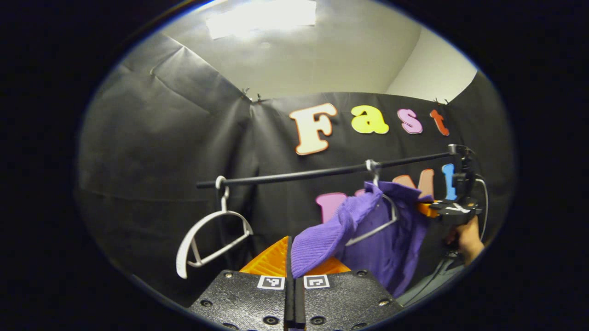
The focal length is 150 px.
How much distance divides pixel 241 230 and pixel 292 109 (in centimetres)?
79.0

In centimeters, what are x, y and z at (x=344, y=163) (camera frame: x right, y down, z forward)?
(24.2, -2.4, 68.1)

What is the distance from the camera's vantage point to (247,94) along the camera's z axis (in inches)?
37.50

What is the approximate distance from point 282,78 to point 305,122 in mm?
1356

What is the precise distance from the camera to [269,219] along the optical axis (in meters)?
0.62

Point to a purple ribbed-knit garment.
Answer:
(391, 238)

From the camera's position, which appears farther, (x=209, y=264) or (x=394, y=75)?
(x=394, y=75)

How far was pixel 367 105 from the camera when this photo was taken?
75.4 cm

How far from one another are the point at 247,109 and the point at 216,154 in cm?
46.5

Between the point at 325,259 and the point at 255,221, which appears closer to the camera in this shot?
the point at 325,259

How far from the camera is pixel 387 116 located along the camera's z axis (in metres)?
0.72

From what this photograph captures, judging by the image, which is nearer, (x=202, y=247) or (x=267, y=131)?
(x=202, y=247)

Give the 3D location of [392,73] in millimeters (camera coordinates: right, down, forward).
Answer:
(1329, -1450, 1244)

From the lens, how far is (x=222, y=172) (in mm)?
484

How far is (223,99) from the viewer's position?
57.6 cm

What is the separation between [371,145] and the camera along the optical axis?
681mm

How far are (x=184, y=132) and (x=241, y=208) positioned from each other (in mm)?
384

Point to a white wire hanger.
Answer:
[395, 216]

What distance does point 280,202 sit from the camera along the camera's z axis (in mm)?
656

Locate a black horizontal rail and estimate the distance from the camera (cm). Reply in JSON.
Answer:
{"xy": [322, 173], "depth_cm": 29.8}
